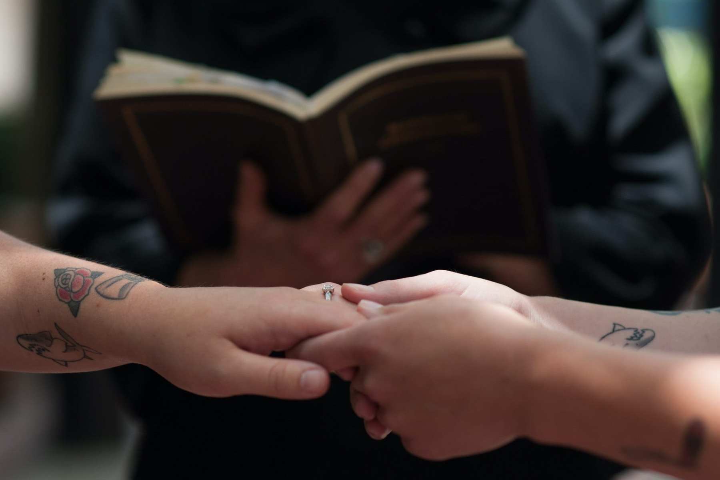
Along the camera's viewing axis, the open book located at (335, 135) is 0.731 metres out.
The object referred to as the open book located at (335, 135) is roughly 0.290 metres long.
